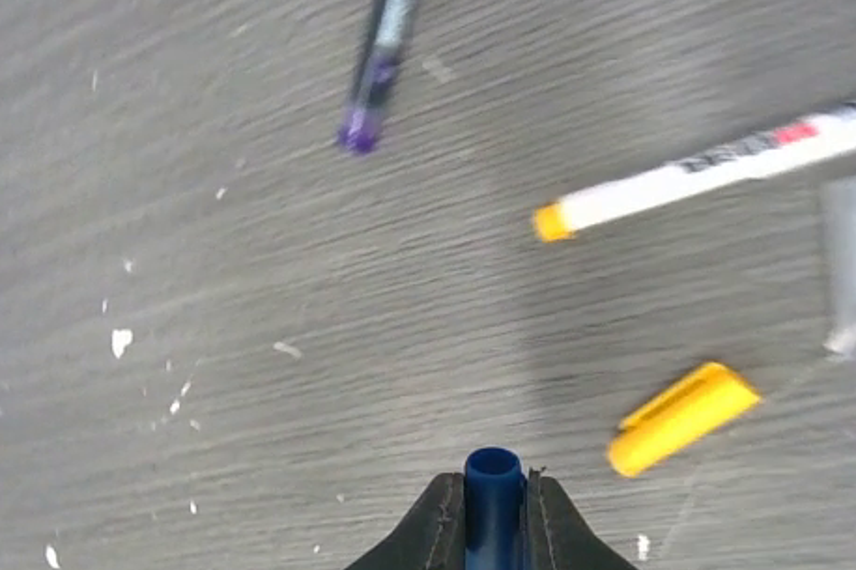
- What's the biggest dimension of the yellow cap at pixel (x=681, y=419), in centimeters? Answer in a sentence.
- The longest side of the yellow cap at pixel (x=681, y=419) is approximately 4.2 centimeters.
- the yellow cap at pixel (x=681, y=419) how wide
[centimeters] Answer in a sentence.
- A gripper closing on the yellow cap at pixel (x=681, y=419) needs an opening of about 1.5 centimeters.
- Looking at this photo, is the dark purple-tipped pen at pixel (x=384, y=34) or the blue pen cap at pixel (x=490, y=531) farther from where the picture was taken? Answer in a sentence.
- When the dark purple-tipped pen at pixel (x=384, y=34) and the blue pen cap at pixel (x=490, y=531) are compared by camera distance, the farther is the dark purple-tipped pen.
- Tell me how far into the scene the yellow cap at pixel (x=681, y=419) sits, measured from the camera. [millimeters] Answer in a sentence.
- From where the picture was taken, the yellow cap at pixel (x=681, y=419) is about 191 millimeters away.
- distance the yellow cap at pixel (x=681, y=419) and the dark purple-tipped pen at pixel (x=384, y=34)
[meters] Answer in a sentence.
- The real-world distance between the yellow cap at pixel (x=681, y=419) and the dark purple-tipped pen at pixel (x=384, y=34) is approximately 0.123 meters.
